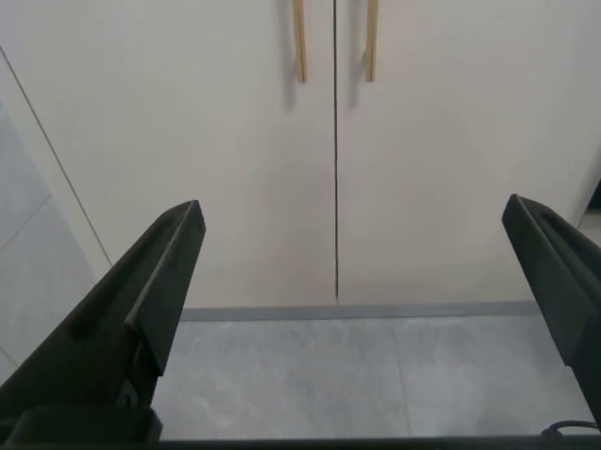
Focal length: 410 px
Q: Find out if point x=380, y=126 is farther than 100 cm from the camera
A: Nope
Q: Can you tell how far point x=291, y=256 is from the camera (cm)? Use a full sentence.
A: From where the picture was taken, point x=291, y=256 is about 66.6 cm away.
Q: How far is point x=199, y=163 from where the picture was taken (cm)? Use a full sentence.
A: The distance from the camera to point x=199, y=163 is 55.7 cm.
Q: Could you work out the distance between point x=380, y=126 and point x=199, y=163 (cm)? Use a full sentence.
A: Measured in 3D, the distance from point x=380, y=126 to point x=199, y=163 is 24.6 cm.
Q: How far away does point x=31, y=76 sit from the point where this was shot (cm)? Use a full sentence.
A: The depth of point x=31, y=76 is 49.1 cm.
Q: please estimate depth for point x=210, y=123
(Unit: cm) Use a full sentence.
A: Point x=210, y=123 has a depth from the camera of 52.0 cm.
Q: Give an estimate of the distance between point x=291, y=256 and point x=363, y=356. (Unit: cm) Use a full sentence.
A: The distance of point x=291, y=256 from point x=363, y=356 is about 26.9 cm.
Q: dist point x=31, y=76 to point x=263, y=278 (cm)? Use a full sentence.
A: The distance from point x=31, y=76 to point x=263, y=278 is 42.4 cm.
